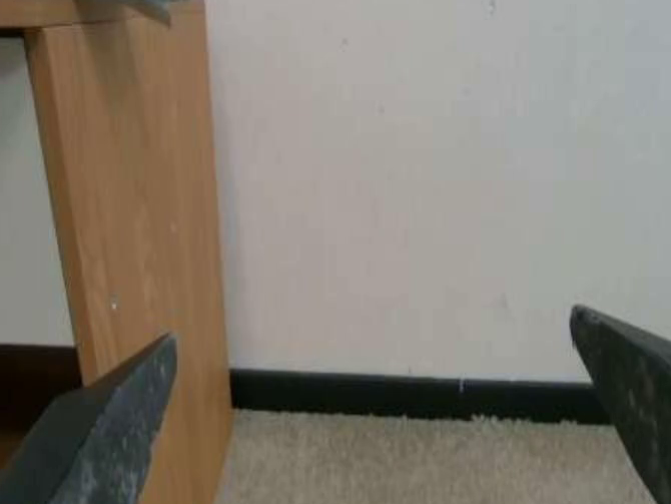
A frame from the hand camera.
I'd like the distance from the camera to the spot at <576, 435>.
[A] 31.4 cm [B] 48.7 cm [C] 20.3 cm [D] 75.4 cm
D
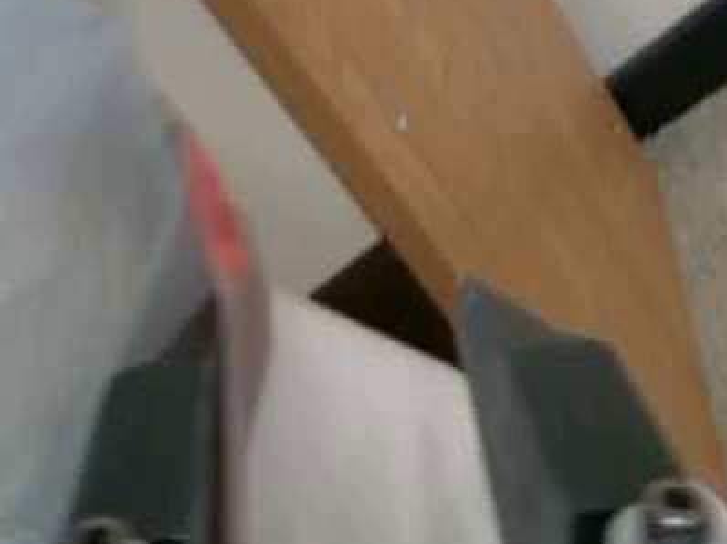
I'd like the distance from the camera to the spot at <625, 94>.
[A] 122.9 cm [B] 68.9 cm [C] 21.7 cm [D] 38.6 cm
B
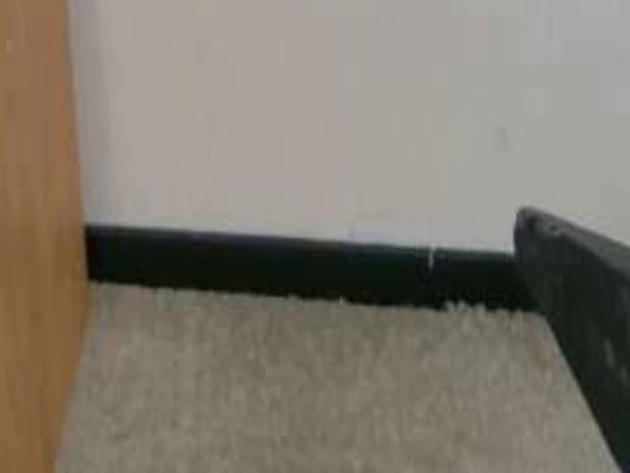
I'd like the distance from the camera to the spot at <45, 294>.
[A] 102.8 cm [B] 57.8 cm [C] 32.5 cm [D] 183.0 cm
B
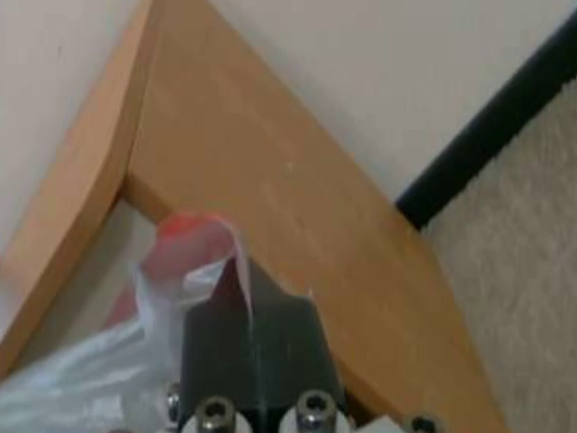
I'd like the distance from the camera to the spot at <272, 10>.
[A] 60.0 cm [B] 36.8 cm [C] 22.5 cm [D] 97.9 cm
A
